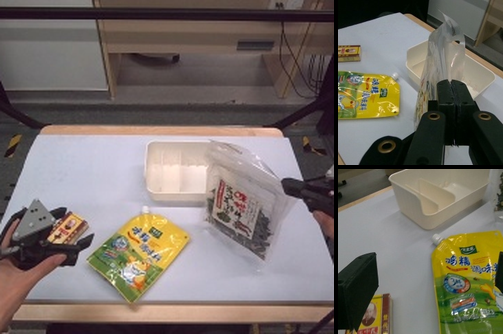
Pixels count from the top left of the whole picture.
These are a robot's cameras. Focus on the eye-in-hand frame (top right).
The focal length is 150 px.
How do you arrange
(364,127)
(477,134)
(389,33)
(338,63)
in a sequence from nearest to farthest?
(477,134) < (364,127) < (338,63) < (389,33)

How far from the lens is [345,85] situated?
41.7 centimetres

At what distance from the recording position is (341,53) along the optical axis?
50.6cm

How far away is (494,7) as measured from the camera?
4.294 ft

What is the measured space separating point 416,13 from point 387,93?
4.777 feet

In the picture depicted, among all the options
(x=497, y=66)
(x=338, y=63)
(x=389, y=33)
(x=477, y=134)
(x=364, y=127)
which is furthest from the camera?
(x=497, y=66)

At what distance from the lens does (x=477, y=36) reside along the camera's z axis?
157.1cm

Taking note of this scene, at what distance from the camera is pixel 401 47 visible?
0.581 meters

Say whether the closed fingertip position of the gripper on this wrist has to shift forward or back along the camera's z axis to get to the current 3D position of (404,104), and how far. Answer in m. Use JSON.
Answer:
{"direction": "forward", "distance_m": 0.303}

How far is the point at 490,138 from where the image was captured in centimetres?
5.2

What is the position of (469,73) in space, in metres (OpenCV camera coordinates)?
(0.150, -0.029, 0.448)

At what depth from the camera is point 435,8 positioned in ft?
5.826

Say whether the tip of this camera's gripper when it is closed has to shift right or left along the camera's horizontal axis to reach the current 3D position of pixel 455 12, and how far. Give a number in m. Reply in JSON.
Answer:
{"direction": "right", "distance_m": 0.370}

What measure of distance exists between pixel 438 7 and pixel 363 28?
1341 mm

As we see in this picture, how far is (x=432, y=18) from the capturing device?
1.886 metres

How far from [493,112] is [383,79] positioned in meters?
0.333

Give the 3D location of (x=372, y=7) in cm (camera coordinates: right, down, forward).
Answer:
(-48.3, -77.2, 158.1)

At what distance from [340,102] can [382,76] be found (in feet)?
0.424

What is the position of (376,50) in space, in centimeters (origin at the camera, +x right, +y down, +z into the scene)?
(-15.6, -11.7, 56.3)

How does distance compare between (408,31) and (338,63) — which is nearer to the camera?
(338,63)

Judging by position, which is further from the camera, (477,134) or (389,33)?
(389,33)

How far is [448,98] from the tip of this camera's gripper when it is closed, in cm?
2.8

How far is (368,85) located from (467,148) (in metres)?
0.310

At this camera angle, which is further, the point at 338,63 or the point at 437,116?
the point at 338,63

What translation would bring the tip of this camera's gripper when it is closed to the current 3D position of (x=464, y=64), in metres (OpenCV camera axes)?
(0.115, -0.062, 0.334)

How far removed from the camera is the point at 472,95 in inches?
17.28

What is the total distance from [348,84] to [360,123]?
11.3 centimetres
